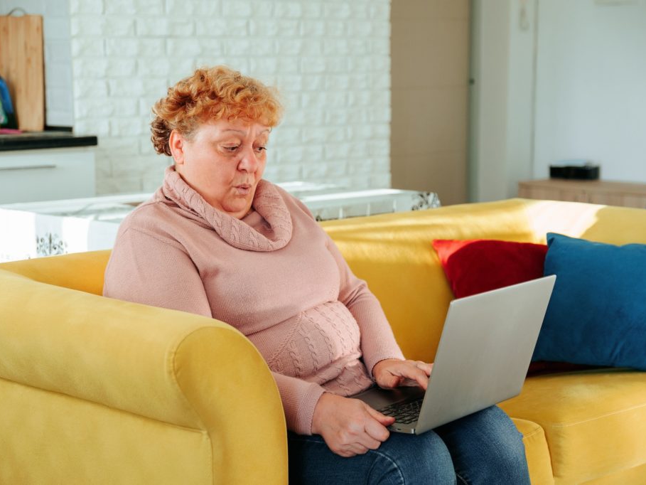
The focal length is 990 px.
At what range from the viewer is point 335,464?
5.64 ft

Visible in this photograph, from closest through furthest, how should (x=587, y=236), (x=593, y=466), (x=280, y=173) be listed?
(x=593, y=466)
(x=587, y=236)
(x=280, y=173)

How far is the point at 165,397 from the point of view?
1547 mm

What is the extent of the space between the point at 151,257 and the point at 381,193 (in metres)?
1.84

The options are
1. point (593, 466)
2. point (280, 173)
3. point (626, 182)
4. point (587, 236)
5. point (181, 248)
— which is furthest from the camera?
point (626, 182)

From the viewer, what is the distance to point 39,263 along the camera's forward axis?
2.14 meters

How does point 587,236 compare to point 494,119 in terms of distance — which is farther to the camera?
point 494,119

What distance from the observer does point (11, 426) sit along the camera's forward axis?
189 centimetres

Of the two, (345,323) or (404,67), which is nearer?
(345,323)

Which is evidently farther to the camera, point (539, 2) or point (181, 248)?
point (539, 2)

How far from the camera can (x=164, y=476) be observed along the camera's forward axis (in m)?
1.65

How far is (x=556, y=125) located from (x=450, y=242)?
176 inches

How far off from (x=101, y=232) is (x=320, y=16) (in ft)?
9.86

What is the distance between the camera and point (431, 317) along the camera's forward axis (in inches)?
111

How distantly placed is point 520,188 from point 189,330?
18.1 feet

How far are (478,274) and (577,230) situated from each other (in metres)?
0.49

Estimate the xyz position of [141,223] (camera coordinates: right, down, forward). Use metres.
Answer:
(-0.35, -0.04, 1.90)

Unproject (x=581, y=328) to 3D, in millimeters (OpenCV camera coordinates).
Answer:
(694, 232, 2645)

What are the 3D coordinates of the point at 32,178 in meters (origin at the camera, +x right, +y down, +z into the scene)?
(-1.22, -0.27, 4.15)

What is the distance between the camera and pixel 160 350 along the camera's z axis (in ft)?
5.00

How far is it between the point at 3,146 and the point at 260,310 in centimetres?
246

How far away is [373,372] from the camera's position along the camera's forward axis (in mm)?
2070

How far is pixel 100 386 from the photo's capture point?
5.43 feet
